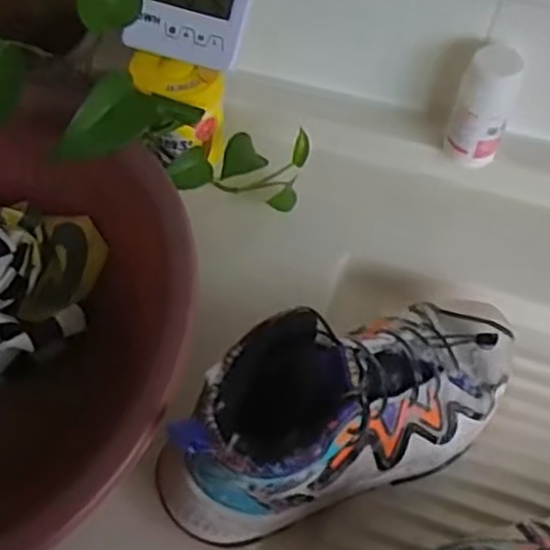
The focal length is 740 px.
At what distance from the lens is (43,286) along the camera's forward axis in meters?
0.582

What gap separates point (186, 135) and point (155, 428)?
283 millimetres

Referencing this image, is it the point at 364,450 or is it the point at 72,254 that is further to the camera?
the point at 72,254

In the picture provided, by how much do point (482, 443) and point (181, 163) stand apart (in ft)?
0.992

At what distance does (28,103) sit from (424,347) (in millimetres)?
330

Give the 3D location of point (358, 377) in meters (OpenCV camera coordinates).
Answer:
(0.046, 0.056, 0.414)

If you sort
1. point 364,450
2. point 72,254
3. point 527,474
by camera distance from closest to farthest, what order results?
point 364,450, point 527,474, point 72,254

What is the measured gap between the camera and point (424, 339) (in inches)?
19.79

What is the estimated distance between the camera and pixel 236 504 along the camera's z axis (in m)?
0.442

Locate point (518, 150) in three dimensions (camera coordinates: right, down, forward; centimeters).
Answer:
(21.0, -10.8, 64.0)

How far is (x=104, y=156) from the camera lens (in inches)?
20.33

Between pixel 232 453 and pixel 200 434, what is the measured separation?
21mm

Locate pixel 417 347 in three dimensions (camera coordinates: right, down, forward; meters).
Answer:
(0.094, 0.048, 0.496)

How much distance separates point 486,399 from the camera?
49.6cm

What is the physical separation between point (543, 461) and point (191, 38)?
1.336 feet

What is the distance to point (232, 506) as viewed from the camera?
0.442 metres

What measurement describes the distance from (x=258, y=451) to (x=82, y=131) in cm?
25.0

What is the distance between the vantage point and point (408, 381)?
47.8 centimetres

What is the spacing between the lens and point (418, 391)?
477 mm

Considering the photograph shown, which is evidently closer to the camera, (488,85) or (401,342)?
(401,342)

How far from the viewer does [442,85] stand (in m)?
0.604

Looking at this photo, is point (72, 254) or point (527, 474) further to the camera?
point (72, 254)

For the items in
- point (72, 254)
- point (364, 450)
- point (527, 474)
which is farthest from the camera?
point (72, 254)
